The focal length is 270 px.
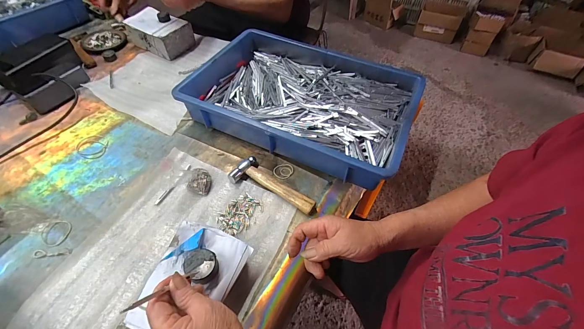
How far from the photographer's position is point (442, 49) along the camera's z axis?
4.892 ft

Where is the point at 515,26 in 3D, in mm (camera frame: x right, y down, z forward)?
(1171, -721, 1398)

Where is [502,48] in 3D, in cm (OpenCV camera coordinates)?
(112.7, -62.2, 143.2)

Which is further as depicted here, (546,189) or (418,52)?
(418,52)

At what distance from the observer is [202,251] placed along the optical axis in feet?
1.113

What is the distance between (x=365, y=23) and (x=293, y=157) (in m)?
1.549

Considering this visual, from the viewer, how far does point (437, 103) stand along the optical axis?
1315 mm

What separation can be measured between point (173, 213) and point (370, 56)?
149.3 centimetres

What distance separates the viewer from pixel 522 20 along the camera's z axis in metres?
1.413

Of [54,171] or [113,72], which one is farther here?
[113,72]

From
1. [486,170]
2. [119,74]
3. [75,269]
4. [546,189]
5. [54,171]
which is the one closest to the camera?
[546,189]

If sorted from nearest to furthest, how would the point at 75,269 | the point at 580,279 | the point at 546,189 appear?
the point at 580,279 < the point at 546,189 < the point at 75,269

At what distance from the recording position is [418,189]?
1.057m

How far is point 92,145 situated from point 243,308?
16.72 inches

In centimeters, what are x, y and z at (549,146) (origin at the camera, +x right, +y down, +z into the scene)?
(22.3, -1.6, 23.2)

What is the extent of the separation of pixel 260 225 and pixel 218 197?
0.293 ft

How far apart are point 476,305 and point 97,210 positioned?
0.513 m

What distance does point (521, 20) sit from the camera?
4.646 ft

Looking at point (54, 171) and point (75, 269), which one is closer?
point (75, 269)

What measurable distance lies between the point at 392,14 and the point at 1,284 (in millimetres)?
1890

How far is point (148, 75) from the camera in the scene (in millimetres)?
648

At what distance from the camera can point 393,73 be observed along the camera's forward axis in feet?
1.824

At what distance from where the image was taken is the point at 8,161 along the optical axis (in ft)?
1.567
